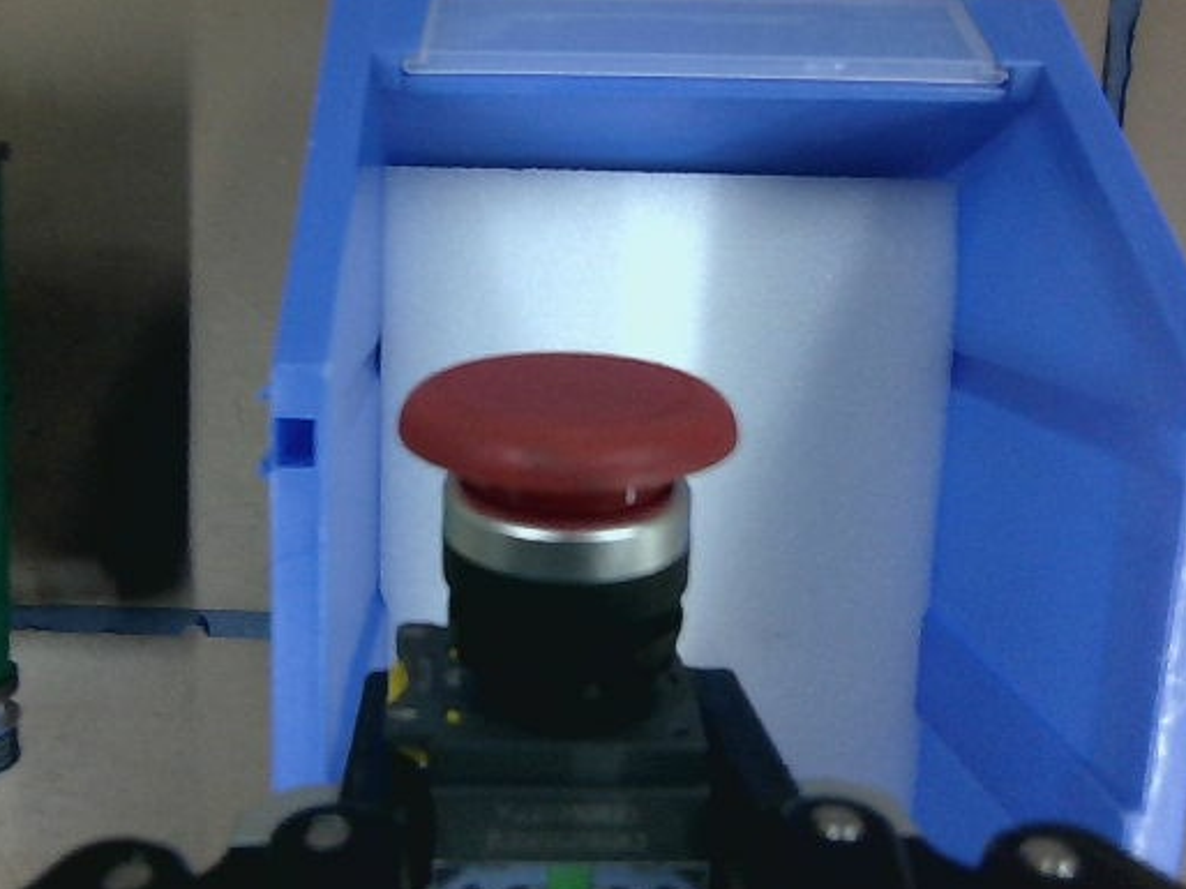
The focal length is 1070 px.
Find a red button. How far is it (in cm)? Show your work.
Pixel: (545, 435)
Edge pixels: (402, 437), (734, 437)
Size in the image = 734 - 402 = 332 px
Physical size ≈ 4.1 cm
Depth = focal length * physical size / size in the image = 1070 * 4.1 / 332 = 13.2 cm
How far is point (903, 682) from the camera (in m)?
0.34
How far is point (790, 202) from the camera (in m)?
0.32
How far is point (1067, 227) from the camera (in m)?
0.27
